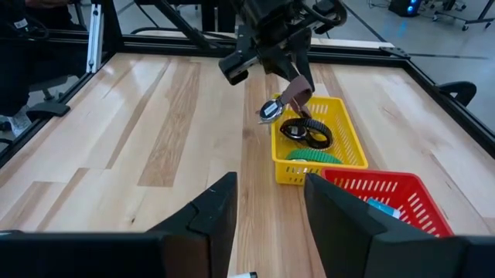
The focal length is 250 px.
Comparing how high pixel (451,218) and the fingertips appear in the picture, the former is lower.
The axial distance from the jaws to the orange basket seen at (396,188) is 15.6 cm.
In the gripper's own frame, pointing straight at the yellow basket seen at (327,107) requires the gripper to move down.
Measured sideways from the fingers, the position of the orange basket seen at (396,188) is 16.1 cm right.
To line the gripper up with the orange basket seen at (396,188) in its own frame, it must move 10.0 cm down.
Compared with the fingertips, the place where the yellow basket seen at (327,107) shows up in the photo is higher.
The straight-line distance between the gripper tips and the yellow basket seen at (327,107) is 32.4 cm.
